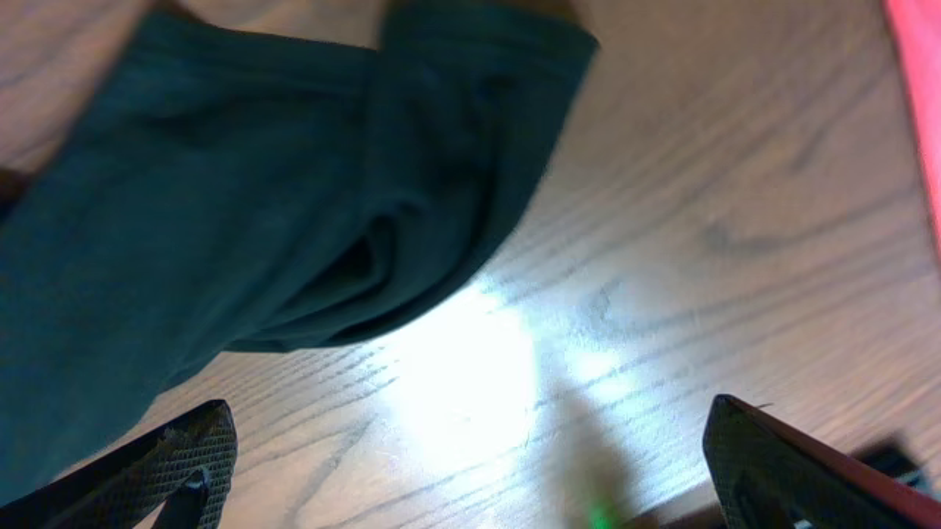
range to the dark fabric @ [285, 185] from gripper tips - 16.2 cm
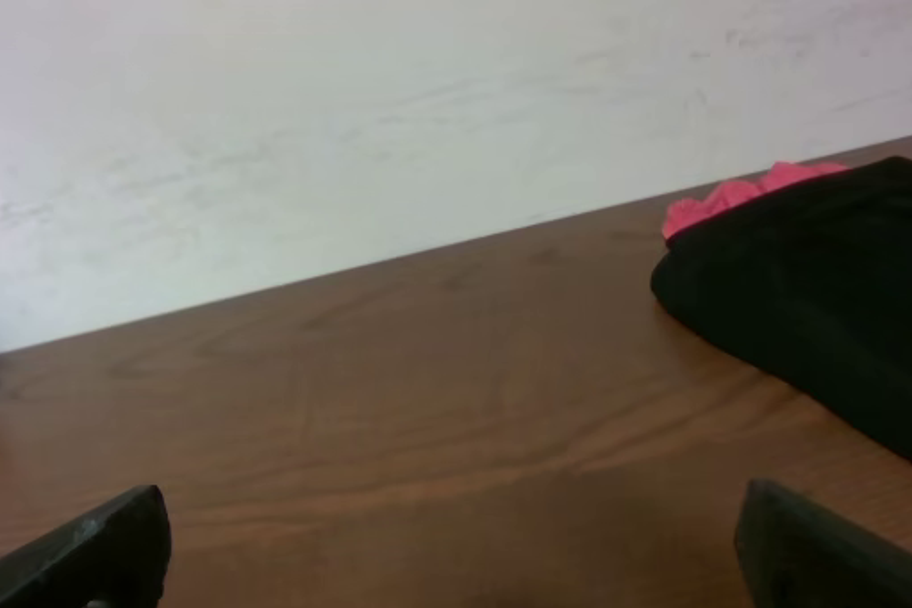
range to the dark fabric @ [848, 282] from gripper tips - 37.9 cm
